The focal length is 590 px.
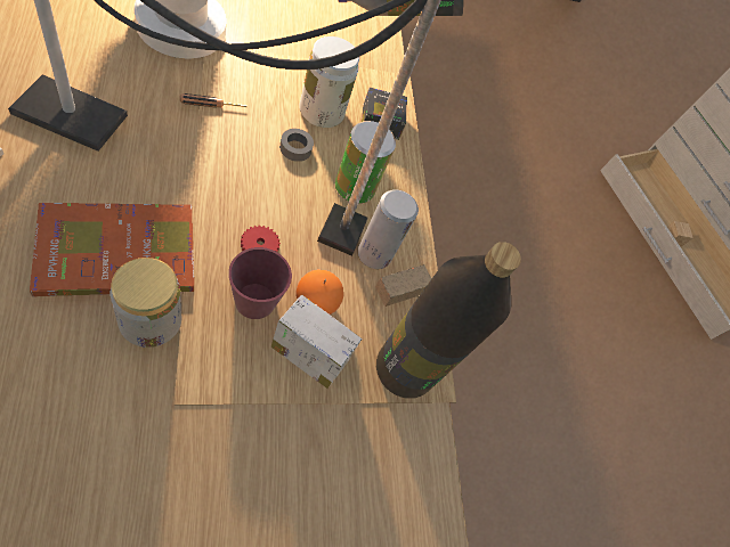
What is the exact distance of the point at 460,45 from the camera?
7.463ft

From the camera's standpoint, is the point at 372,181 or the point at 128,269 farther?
the point at 372,181

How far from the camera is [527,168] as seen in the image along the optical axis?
6.702 feet

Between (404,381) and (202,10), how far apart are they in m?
0.667

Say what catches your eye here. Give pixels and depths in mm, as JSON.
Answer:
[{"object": "jar", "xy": [146, 302], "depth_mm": 657}, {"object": "screwdriver", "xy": [204, 100], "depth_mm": 929}, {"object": "box", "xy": [314, 341], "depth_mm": 703}]

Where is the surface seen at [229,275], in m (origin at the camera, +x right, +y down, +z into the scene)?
(-0.164, 0.002, 0.727)

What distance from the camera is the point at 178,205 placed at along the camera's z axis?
0.828 metres

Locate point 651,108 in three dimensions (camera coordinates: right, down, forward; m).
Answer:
(1.198, -0.688, 2.396)

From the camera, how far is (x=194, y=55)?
973 mm

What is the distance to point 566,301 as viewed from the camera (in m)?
1.804

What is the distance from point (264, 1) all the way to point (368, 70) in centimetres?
23.3

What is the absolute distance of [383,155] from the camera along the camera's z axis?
825 mm

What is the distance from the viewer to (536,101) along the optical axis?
87.70 inches

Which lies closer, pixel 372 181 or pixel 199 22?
pixel 372 181

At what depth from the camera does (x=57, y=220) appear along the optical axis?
0.775 m

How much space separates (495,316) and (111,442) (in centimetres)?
45.4

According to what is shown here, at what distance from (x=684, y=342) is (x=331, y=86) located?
1.524 m

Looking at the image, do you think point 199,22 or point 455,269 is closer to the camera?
point 455,269
